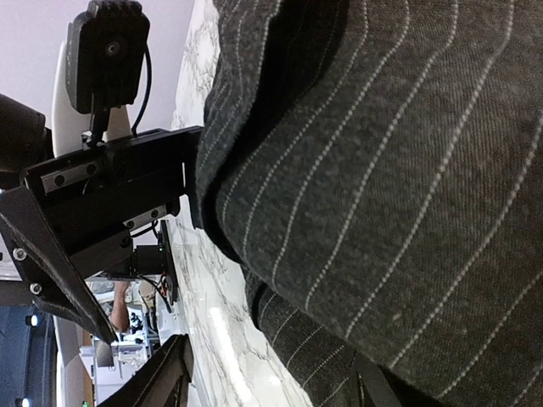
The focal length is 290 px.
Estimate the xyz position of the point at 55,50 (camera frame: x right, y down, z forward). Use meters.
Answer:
(-0.433, -0.313, 0.442)

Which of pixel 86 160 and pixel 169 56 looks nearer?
pixel 86 160

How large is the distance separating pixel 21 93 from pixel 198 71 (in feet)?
1.463

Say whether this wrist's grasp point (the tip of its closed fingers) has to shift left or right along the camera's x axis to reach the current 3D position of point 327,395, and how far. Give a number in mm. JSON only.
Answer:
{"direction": "right", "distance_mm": 25}

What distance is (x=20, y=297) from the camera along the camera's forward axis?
741mm

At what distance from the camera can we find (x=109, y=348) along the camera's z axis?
2985 mm

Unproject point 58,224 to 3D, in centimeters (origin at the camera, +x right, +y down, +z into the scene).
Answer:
(-11.5, 1.3, 13.6)

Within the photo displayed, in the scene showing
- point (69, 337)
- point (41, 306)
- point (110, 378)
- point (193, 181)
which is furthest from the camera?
point (110, 378)

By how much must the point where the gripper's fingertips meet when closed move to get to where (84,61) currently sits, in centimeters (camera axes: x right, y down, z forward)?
(-8.3, -11.5, 1.1)

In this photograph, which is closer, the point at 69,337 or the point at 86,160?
the point at 86,160

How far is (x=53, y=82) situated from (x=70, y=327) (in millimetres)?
876

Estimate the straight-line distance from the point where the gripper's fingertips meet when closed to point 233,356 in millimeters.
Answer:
155

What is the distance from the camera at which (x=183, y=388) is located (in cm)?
8.4

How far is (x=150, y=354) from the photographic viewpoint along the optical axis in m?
2.888

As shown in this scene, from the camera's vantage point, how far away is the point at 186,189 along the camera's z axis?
199 millimetres

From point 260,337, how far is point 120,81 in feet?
0.563

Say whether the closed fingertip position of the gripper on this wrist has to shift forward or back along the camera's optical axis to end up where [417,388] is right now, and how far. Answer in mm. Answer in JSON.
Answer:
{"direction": "back", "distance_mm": 40}

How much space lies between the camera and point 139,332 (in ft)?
10.988

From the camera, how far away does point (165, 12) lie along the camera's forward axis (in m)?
0.489

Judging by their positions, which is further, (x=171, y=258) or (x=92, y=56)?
(x=171, y=258)

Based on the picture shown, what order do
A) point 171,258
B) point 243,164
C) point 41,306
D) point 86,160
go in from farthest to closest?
point 171,258 > point 86,160 > point 41,306 > point 243,164

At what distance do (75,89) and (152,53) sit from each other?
50.7 centimetres

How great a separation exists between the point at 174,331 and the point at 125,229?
1.527ft

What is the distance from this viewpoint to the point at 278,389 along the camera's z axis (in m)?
0.153

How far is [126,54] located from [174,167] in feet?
0.269

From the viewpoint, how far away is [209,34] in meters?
0.323

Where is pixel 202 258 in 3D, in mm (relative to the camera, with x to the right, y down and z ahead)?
(-68, 62, 314)
